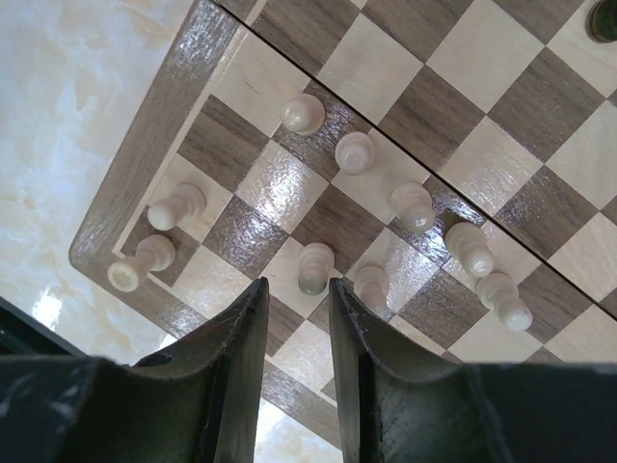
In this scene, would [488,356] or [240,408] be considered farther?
[488,356]

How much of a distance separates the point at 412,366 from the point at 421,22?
0.409ft

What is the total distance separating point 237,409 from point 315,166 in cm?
10.5

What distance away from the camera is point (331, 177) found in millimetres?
159

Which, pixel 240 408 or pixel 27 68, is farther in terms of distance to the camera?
pixel 27 68

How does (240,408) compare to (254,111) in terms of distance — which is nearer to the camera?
(240,408)

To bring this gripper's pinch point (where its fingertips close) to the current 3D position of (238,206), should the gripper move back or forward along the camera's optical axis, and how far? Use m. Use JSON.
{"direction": "forward", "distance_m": 0.019}

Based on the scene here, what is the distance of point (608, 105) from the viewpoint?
139mm

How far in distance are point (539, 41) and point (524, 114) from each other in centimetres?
2.5

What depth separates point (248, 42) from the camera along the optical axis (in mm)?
146

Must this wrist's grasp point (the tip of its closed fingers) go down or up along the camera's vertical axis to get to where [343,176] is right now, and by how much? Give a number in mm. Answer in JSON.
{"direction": "up", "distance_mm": 45}

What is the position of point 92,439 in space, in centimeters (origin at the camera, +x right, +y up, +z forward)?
(-1.8, -1.7, 3.0)

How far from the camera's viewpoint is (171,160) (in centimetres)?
16.5

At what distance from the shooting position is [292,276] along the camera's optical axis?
0.176 metres

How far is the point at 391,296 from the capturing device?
0.567ft

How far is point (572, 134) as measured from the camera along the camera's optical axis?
0.469ft

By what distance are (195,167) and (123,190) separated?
3.7 cm

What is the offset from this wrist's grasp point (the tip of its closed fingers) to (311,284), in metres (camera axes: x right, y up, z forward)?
(0.005, 0.000, 0.006)

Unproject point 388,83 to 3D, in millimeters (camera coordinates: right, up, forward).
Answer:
(31, 58, 145)

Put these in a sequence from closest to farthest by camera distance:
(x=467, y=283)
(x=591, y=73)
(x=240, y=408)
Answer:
(x=240, y=408) → (x=591, y=73) → (x=467, y=283)

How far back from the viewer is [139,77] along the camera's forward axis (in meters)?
0.181

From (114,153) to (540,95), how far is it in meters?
0.196

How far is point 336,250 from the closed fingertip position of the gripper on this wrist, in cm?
2.9

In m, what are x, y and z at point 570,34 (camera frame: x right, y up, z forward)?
(0.093, 0.071, 0.133)

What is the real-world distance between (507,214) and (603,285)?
0.053m

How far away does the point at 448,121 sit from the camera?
147 millimetres

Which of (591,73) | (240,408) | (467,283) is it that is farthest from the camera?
(467,283)
